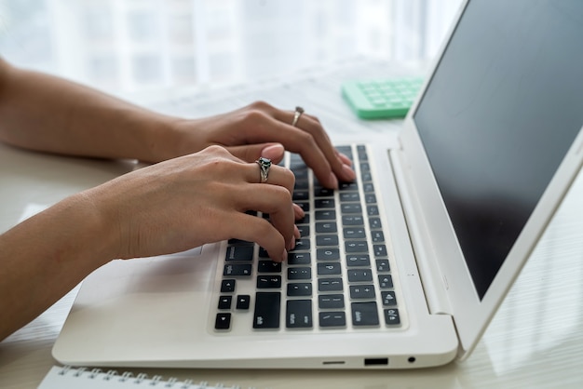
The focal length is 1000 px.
Q: Which is nearest the camera out of the laptop keyboard at <317, 262> and the green calculator at <382, 97>?
A: the laptop keyboard
Q: I need the actual distance from the laptop keyboard at <317, 262> to the laptop hinge at <420, 240>, not the on-screen one.
A: 3.3 inches
